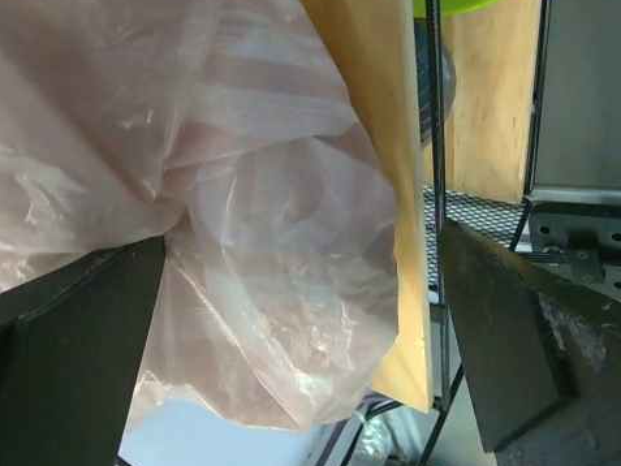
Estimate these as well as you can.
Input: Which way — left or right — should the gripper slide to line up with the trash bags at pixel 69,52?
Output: left
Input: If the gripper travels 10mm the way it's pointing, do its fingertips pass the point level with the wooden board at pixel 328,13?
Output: no
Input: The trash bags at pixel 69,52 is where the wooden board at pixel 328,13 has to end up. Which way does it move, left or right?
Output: left
